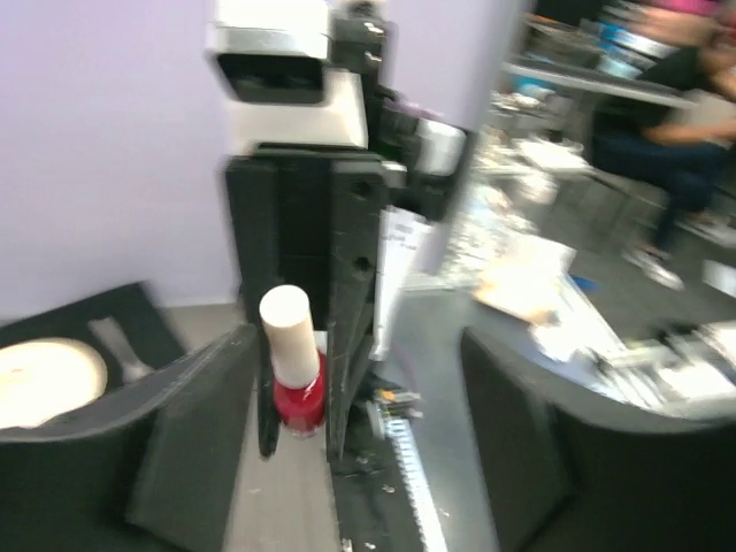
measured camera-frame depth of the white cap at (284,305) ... 139 mm.
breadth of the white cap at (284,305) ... 14 mm.
